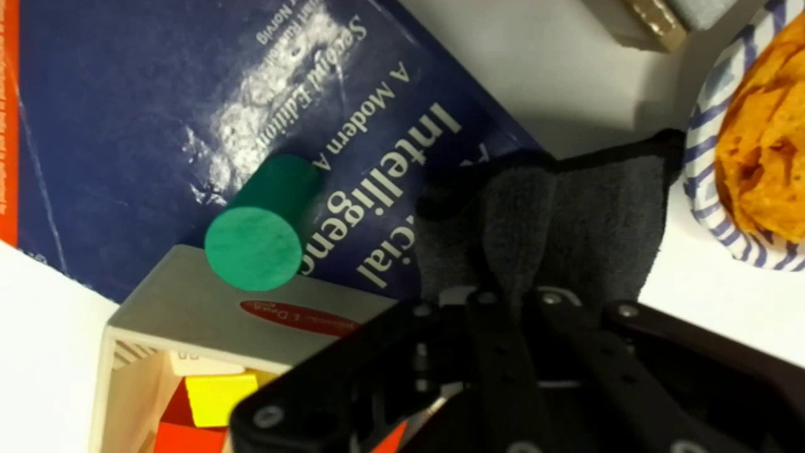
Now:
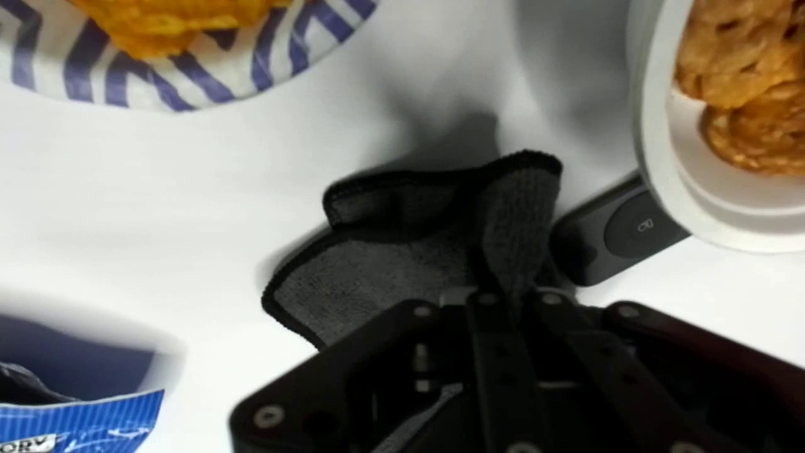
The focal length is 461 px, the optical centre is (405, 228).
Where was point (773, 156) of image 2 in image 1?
out of view
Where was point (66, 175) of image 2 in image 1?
hidden
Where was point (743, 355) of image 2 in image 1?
on the gripper
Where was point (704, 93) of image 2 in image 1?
out of view
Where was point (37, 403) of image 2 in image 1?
hidden
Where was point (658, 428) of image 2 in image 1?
on the gripper
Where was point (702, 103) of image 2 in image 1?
out of view
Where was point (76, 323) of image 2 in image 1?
hidden
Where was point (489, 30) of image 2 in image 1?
out of view
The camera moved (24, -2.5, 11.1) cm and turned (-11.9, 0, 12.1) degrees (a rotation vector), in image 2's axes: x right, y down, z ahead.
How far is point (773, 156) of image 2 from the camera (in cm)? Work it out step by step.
Same point in image 1: out of view, so can't triangulate
Depth ≈ 16.2 cm
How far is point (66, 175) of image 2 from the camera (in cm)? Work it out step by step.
Same point in image 1: hidden, so can't triangulate
Depth ≈ 16.5 cm
